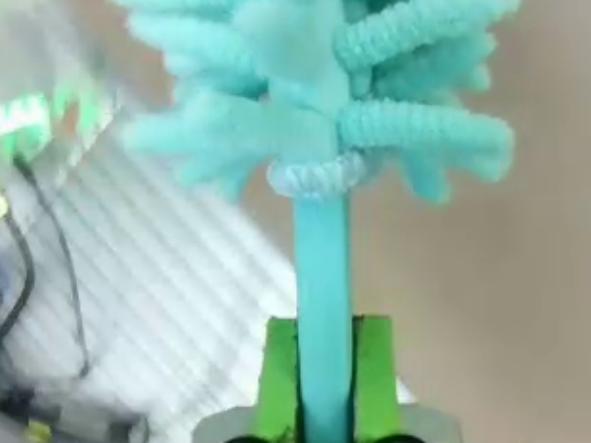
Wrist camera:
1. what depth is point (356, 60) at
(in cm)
Its depth is about 10.0 centimetres.
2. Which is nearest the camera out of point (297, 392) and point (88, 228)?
Should be point (297, 392).
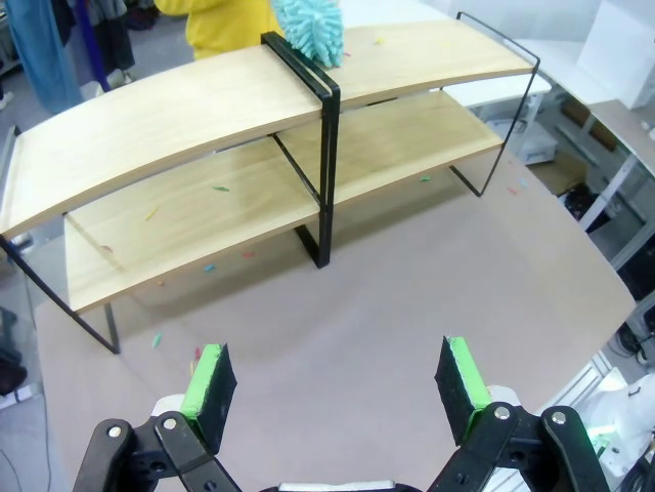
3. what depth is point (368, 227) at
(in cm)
Its depth is about 73.3 centimetres.
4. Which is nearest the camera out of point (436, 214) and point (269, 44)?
Should be point (269, 44).
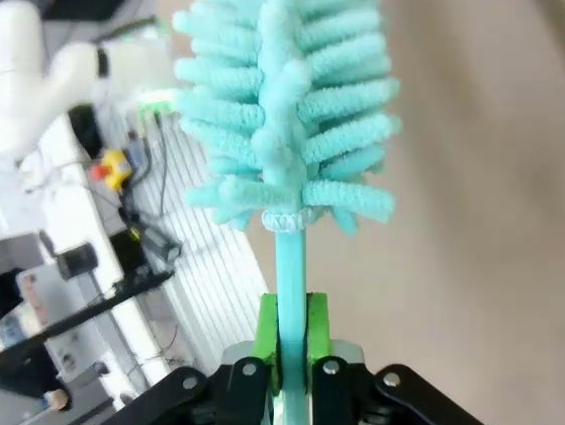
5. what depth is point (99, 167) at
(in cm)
Its depth is about 79.9 centimetres.
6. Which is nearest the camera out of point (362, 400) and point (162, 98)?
Should be point (362, 400).
